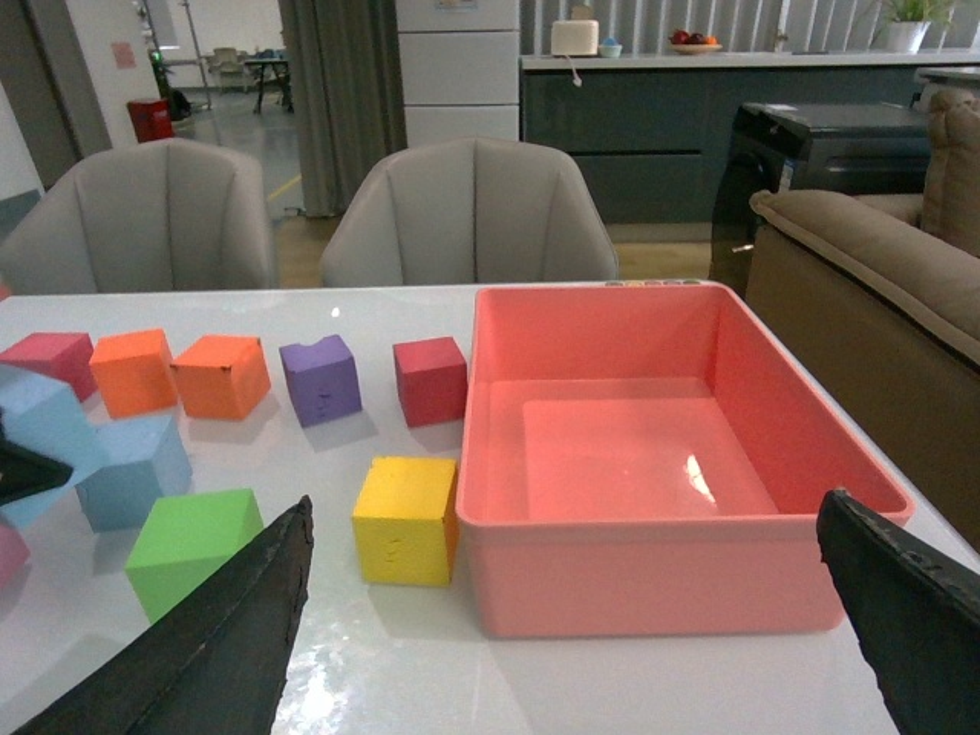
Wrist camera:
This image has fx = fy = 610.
Straight-line range from the fingertips to the pink bin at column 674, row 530: 24 cm.
